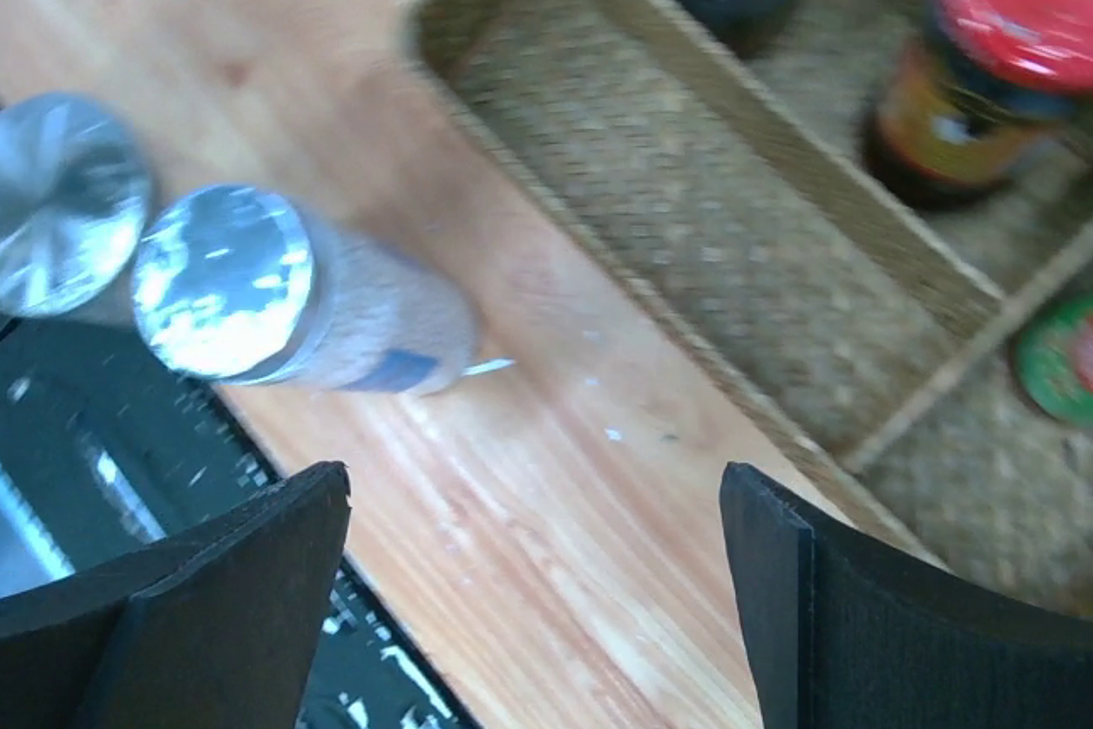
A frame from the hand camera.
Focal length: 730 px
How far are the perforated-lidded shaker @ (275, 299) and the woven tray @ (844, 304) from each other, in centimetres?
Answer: About 23 cm.
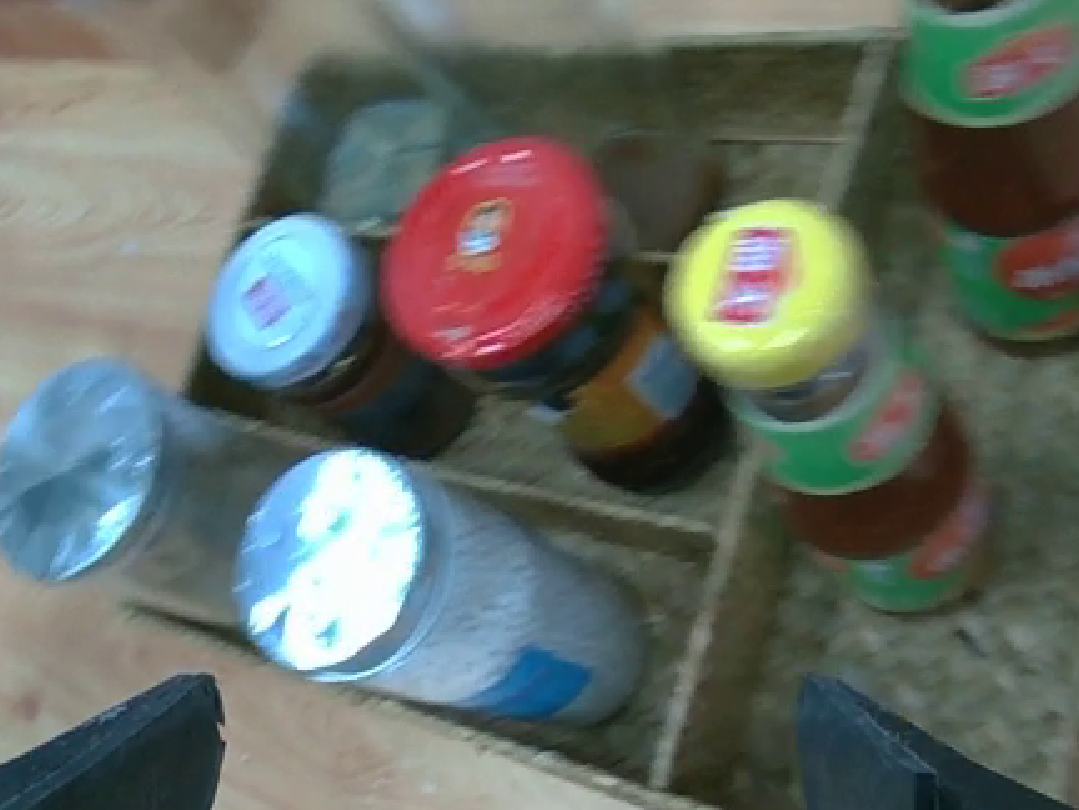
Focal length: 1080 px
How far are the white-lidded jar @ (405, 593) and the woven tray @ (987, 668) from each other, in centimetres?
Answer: About 19 cm.
